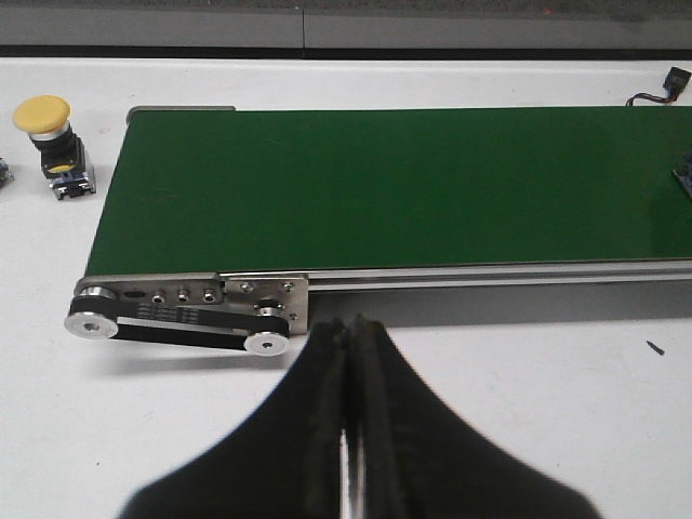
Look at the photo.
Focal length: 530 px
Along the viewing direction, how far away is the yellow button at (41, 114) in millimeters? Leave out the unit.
386
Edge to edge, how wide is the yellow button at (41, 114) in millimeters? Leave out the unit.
37
